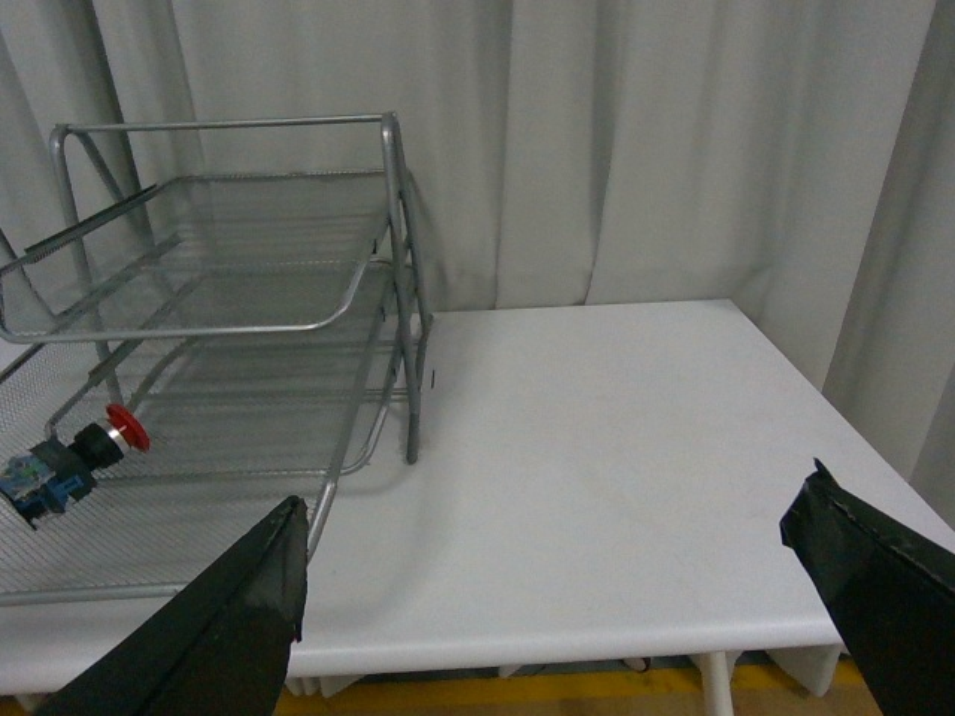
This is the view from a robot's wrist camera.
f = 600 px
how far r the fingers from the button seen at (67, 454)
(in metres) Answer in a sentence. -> The Euclidean distance from the gripper fingertips to the button seen at (67, 454) is 0.363m.
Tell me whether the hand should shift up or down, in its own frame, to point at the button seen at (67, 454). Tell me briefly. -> Move the gripper down.
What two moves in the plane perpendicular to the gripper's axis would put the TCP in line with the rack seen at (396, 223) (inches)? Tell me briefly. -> You'd move 2.9in to the left and 2.7in down.
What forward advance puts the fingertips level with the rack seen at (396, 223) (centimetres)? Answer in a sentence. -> The fingertips would draw even with the rack seen at (396, 223) after a forward move of 38.8cm.
